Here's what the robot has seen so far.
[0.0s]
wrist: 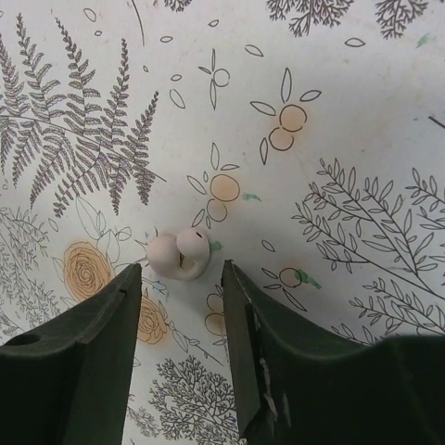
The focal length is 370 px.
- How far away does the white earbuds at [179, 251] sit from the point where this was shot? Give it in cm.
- The white earbuds at [179, 251] are at a depth of 16.0 cm.
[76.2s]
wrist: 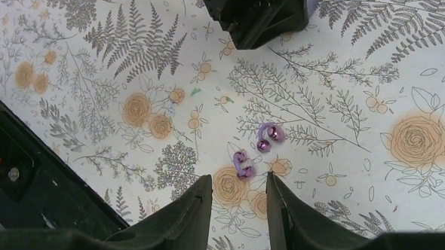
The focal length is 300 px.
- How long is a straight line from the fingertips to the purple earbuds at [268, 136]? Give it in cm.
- Distance from the fingertips to the purple earbuds at [268, 136]: 14.2 cm.
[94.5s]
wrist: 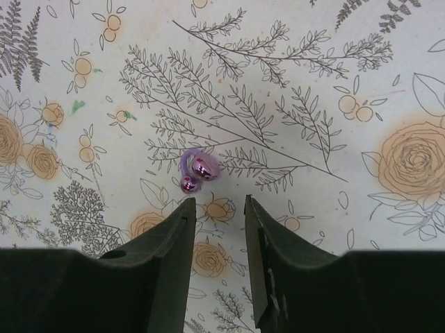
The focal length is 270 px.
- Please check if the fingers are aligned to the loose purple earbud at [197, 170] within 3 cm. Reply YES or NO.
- YES.
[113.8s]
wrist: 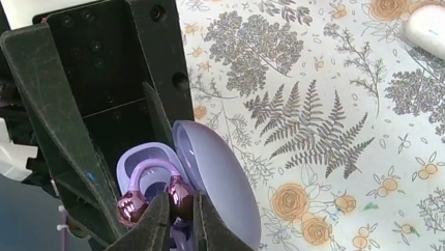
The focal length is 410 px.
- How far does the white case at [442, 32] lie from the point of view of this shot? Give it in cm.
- The image puts the white case at [442, 32] at a depth of 37.3 cm.
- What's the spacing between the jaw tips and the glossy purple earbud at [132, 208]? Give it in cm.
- The glossy purple earbud at [132, 208] is located 1.8 cm from the end effector's fingertips.
